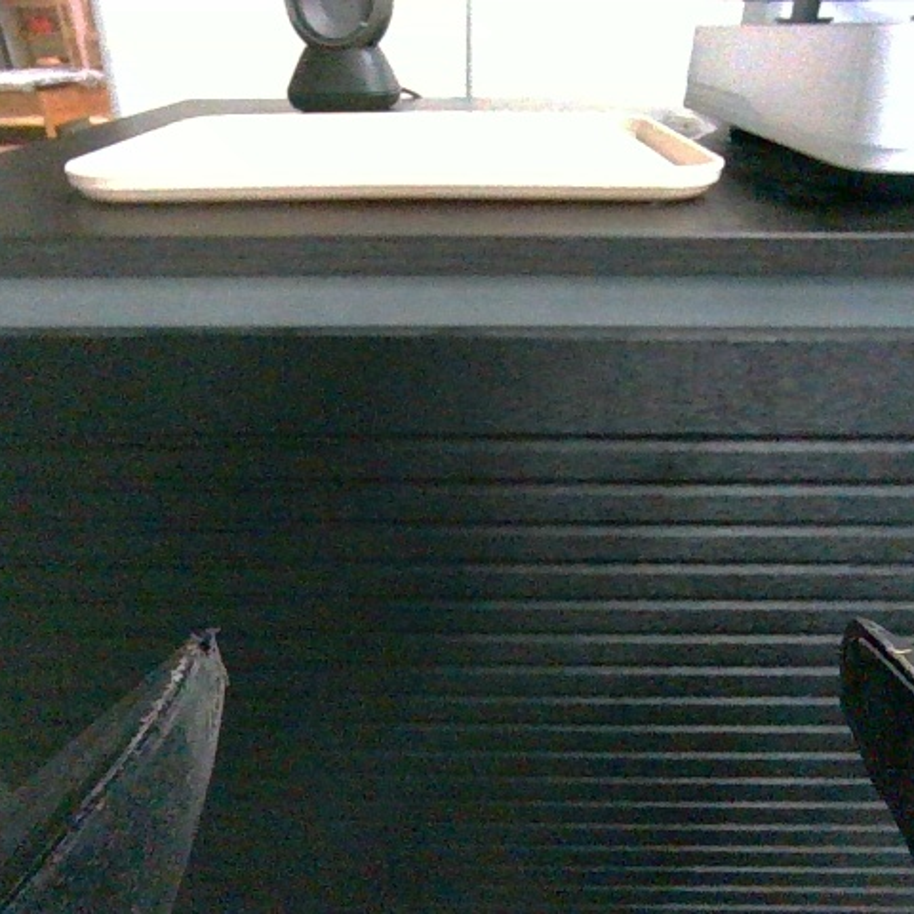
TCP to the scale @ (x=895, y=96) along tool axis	25.6 centimetres
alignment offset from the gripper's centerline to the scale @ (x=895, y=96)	right by 16.3 centimetres, up by 4.6 centimetres
